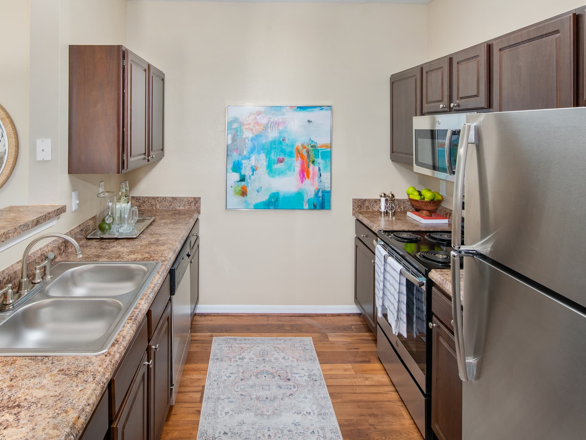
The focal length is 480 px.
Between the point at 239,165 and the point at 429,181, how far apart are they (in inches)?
63.7

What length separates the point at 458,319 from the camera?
1485 mm

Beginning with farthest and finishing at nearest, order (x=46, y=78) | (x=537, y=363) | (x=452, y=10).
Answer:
(x=452, y=10), (x=46, y=78), (x=537, y=363)

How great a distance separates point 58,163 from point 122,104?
0.47m

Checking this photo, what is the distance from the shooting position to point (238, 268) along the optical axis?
13.6 ft

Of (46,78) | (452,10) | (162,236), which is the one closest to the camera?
(46,78)

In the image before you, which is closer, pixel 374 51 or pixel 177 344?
pixel 177 344

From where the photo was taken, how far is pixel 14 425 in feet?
3.11

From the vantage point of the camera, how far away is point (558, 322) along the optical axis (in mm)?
1030

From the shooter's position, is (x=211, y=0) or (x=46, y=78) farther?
(x=211, y=0)

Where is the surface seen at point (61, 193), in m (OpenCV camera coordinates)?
(-1.26, -0.14, 2.56)

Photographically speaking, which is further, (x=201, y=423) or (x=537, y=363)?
(x=201, y=423)

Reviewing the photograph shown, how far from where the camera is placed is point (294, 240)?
4.17 m

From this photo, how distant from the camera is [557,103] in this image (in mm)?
1885

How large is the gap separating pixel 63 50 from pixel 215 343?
216cm

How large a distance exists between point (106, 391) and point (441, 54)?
347 cm

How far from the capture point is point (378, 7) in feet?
13.1

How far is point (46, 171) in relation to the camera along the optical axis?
98.6 inches

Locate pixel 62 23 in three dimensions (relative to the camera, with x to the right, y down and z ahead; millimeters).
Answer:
(-1217, -1034, 2484)

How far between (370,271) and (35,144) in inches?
92.9

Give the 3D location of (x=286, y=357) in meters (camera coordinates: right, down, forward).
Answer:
(-0.05, 0.94, 3.27)

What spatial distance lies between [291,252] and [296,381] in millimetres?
1436

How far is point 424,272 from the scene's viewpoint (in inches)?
87.1
